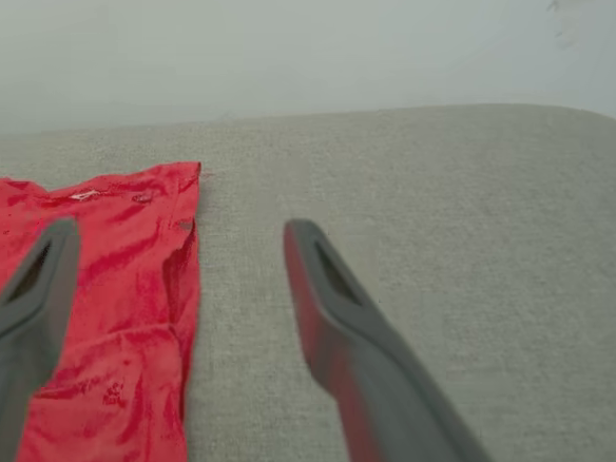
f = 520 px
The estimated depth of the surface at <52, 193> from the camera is 0.301m.
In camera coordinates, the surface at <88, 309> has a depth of 0.241m.
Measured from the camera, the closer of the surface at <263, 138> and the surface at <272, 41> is the surface at <263, 138>.
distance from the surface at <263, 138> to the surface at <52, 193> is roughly 0.162m
